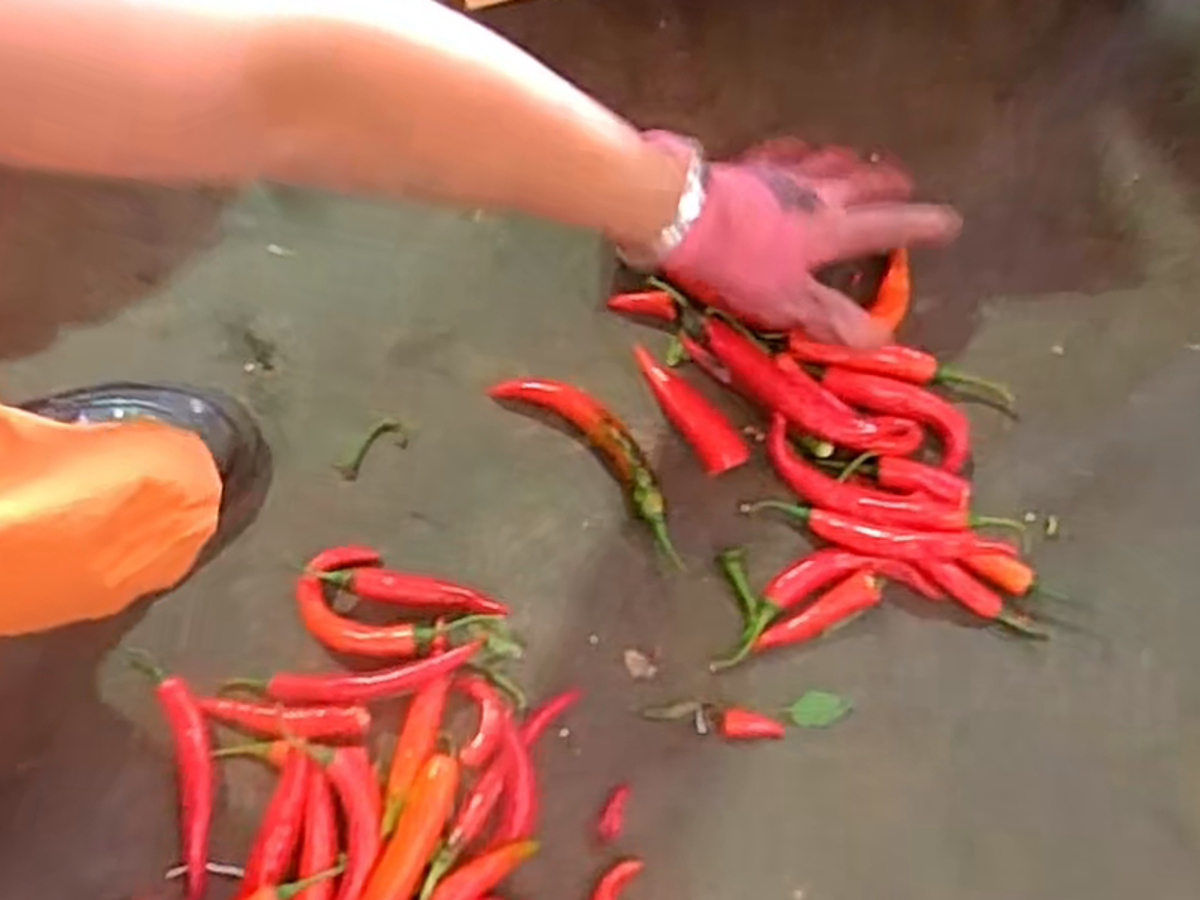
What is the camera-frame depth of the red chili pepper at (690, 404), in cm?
58.7
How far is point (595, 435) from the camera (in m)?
0.570
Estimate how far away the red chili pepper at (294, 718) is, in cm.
55.2
